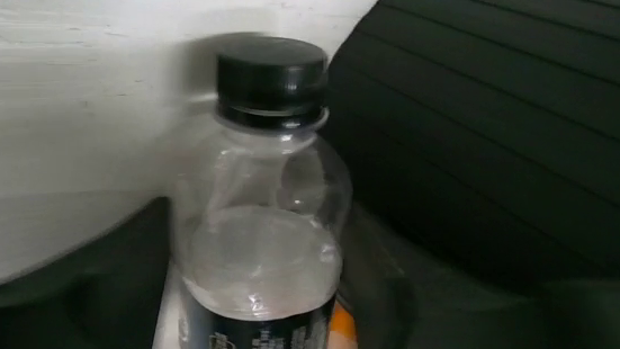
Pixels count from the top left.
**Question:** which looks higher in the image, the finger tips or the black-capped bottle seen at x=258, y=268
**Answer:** The finger tips

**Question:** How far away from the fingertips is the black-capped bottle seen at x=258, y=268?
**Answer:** Approx. 3.8cm

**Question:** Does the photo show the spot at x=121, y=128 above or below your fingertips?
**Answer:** Above

